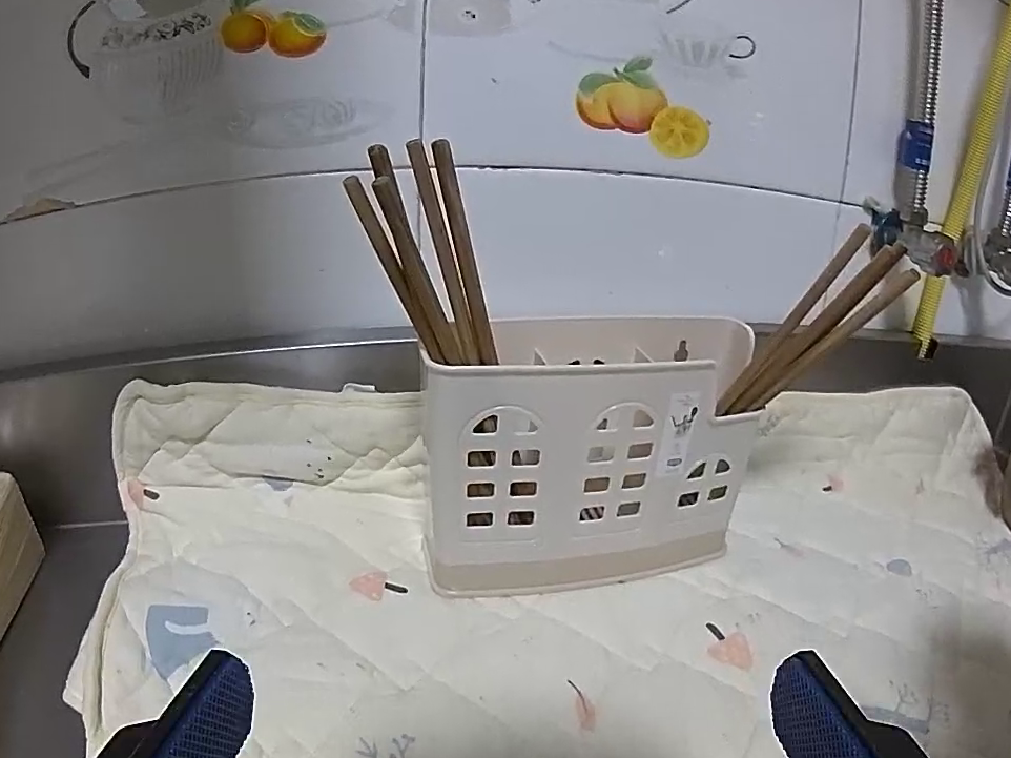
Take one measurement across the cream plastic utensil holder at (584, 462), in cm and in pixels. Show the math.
True size ≈ 15.5 cm
Edges: (588, 319), (596, 584)
Apparent size = sqrt((596 - 588)^2 + (584 - 319)^2) = 265 px
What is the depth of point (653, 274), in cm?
44.5
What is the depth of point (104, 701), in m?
0.26
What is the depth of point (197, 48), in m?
0.30
